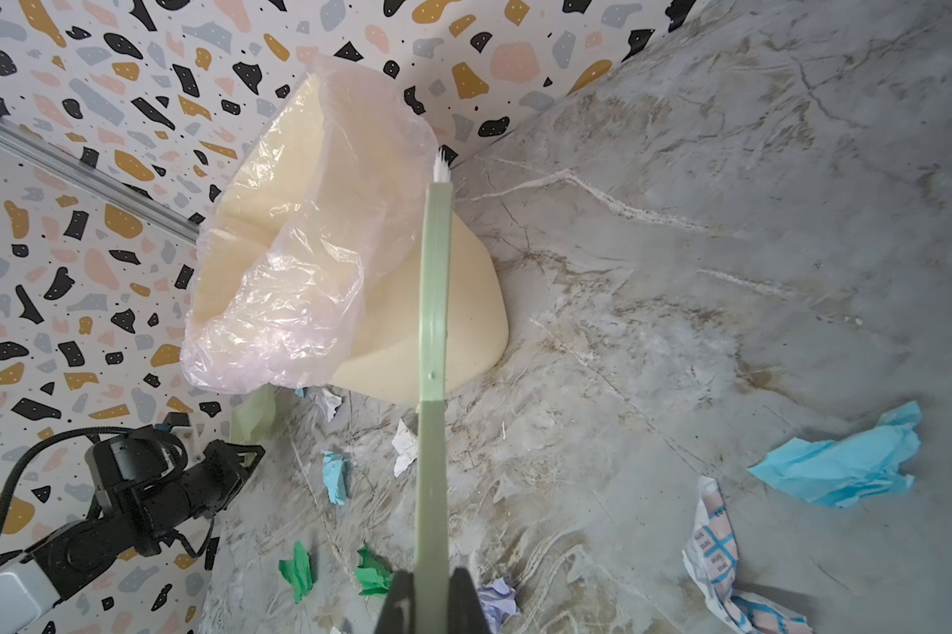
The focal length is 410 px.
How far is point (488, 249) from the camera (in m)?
0.53
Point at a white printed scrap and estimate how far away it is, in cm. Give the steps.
Position in the image: (405, 442)
Edges: (403, 422), (406, 468)
Span in pixels = √((406 − 403)² + (468 − 422)²) = 46 px
Physical span ≈ 5.1 cm
Depth = focal length × physical span ÷ span in pixels = 410 × 5.1 ÷ 46 = 45.5 cm
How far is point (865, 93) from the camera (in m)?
0.31
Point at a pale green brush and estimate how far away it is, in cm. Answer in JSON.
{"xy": [434, 630], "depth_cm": 7.9}
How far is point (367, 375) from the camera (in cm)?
41.2
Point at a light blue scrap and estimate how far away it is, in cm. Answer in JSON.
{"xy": [828, 473], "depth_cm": 25.3}
